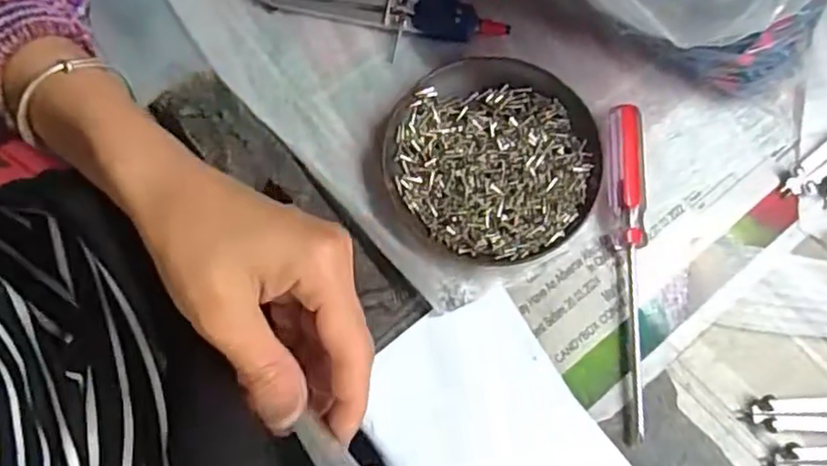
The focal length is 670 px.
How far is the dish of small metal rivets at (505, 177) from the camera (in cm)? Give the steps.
Edges: (380, 163), (603, 163)
Actual span across the view ≈ 12.3 cm
Span in pixels = 603 − 380 = 223 px
Depth = focal length × actual span ÷ span in pixels = 670 × 12.3 ÷ 223 = 37.0 cm
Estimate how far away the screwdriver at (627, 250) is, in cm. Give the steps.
Edges: (622, 104), (637, 442)
Actual span across the view ≈ 18.0 cm
Span in pixels = √((637 − 622)² + (442 − 104)²) = 338 px
Depth = focal length × actual span ÷ span in pixels = 670 × 18.0 ÷ 338 = 35.7 cm
